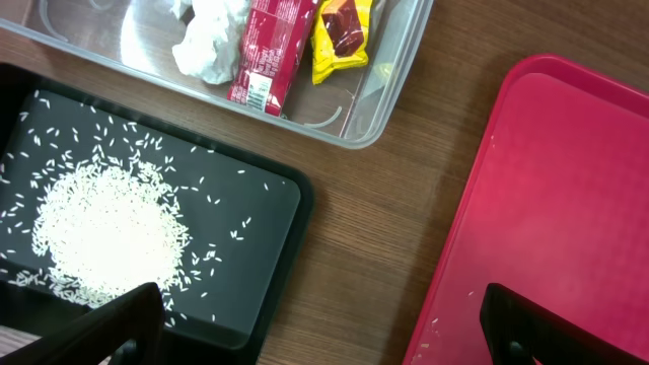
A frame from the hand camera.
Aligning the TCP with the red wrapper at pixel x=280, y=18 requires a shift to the left.
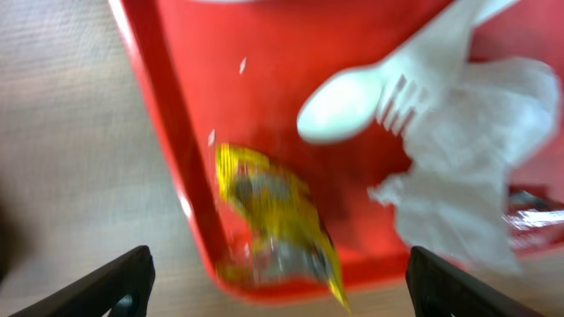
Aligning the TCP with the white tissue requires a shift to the right.
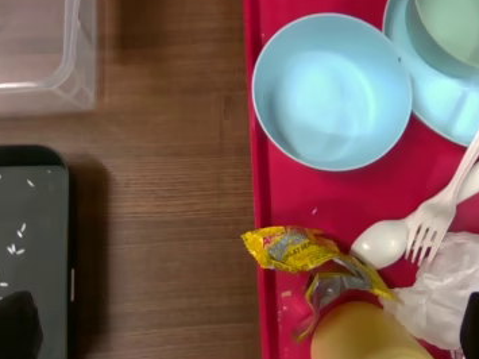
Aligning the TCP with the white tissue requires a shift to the right.
